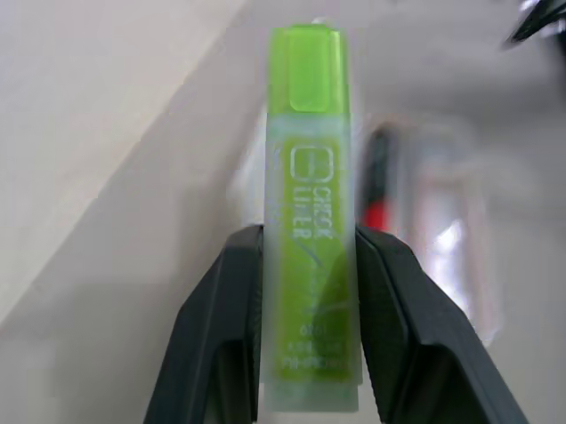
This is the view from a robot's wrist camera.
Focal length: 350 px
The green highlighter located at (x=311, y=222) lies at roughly 3 in from the camera.
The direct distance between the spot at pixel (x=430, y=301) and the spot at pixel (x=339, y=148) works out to 2 in.
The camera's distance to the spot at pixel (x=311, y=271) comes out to 3 in.
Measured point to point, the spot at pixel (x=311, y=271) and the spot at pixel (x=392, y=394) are 1 in apart.
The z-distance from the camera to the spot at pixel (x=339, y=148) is 4 in.
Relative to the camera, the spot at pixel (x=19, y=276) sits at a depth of 9 in.
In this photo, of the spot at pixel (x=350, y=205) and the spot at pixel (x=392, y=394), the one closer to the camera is the spot at pixel (x=392, y=394).
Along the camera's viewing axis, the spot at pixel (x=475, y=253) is 9 in out.
